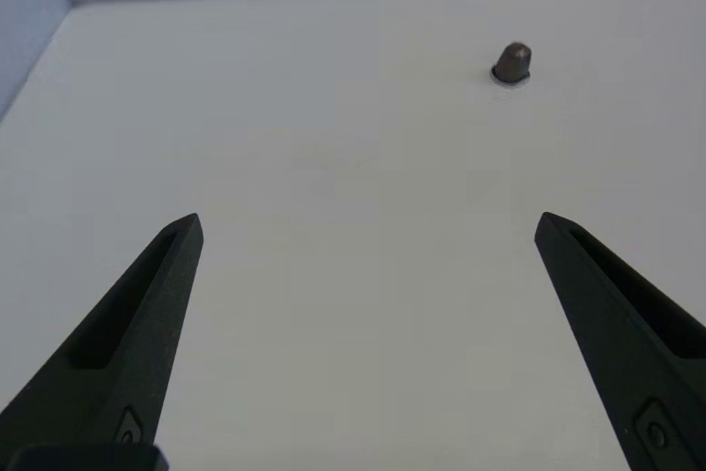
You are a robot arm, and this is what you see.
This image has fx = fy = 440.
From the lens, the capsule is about 40 centimetres away.
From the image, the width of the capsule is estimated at 3 centimetres.
